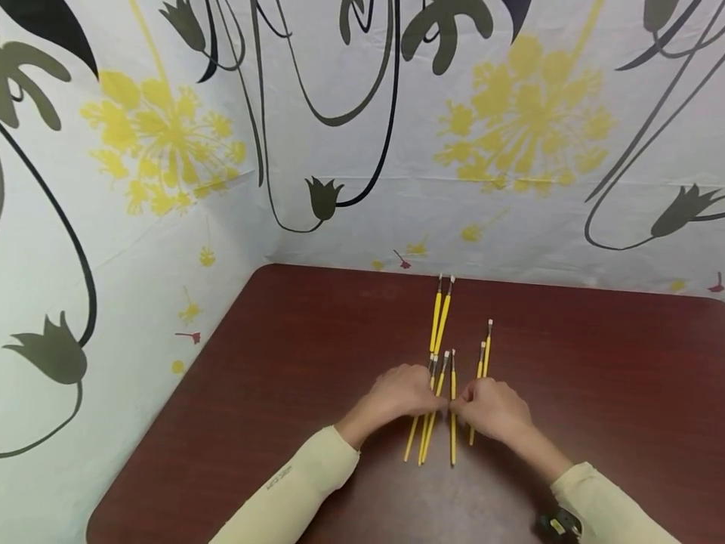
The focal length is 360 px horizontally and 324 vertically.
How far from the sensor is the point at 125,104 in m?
0.517

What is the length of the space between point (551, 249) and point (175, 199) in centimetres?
68.0

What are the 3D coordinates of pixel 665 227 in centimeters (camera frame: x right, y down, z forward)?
(50.4, -8.3, 56.9)

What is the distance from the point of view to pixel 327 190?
0.663 meters

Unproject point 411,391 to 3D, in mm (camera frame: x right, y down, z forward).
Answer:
(68, 184, 497)

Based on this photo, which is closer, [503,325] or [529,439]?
[529,439]

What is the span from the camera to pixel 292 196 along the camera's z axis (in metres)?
0.699

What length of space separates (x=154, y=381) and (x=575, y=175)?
76.9 cm

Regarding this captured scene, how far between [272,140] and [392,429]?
22.16 inches

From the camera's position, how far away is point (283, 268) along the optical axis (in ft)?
2.860

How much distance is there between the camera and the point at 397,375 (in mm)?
523

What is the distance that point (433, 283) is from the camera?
30.53 inches

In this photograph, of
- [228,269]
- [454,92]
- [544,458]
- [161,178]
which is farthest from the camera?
[228,269]

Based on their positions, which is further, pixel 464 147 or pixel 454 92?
pixel 464 147

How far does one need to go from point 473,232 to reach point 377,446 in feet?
1.436

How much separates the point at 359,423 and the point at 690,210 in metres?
0.616

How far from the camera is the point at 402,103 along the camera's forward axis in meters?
0.520

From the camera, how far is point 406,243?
0.731 meters

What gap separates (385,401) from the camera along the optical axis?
1.567 feet

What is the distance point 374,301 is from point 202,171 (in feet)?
1.373

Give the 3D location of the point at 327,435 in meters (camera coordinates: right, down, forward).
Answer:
(-0.042, 0.222, 0.445)

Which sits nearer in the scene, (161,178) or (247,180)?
(161,178)

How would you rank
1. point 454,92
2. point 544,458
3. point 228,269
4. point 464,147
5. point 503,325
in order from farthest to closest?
1. point 228,269
2. point 503,325
3. point 464,147
4. point 454,92
5. point 544,458
